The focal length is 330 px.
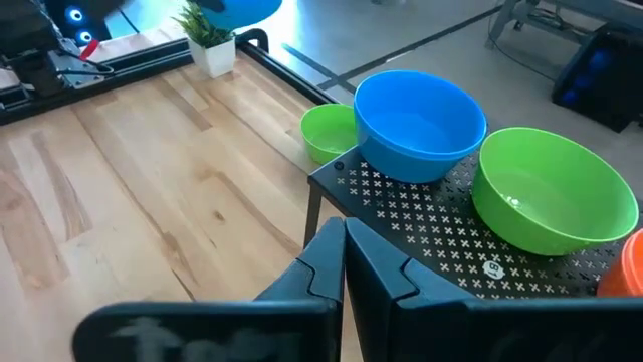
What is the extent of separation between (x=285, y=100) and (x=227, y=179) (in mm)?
218

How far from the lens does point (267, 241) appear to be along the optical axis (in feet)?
1.387

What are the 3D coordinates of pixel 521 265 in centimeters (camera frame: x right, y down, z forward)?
(15.9, 6.8, 25.6)

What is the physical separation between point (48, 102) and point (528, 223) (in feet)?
2.310

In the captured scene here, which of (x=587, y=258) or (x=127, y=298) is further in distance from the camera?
(x=127, y=298)

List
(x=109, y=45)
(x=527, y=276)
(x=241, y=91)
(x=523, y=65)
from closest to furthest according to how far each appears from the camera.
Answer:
(x=527, y=276), (x=241, y=91), (x=109, y=45), (x=523, y=65)

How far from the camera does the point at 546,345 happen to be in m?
0.035

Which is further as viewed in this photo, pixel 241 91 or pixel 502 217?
pixel 241 91

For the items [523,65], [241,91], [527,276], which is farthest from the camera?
[523,65]

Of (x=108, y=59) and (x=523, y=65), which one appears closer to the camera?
(x=108, y=59)

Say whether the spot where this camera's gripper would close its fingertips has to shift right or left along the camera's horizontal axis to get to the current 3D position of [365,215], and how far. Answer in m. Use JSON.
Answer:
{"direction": "right", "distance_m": 0.027}

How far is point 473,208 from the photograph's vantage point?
29.0 cm

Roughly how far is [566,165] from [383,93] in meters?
0.181

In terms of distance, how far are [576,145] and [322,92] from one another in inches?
16.83

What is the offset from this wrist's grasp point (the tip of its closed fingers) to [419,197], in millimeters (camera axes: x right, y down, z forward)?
(78, -2, 184)

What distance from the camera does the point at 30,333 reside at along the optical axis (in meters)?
0.330

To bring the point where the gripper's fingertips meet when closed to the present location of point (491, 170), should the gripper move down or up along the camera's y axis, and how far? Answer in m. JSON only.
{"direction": "up", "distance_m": 0.027}

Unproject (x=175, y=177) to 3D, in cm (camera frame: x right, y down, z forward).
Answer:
(-21.3, -0.2, 48.0)

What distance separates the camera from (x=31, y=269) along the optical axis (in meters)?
0.372

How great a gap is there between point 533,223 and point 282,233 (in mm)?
289

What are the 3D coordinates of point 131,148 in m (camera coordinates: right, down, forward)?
(-0.298, -0.048, 0.511)

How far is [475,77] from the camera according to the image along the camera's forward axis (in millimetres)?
2369

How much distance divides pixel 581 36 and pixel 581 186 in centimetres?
275.8

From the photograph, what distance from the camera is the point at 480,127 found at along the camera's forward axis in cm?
28.7

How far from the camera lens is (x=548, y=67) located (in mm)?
2502

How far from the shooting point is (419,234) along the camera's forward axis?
26.7 cm

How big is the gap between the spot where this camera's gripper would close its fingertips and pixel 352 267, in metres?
0.020
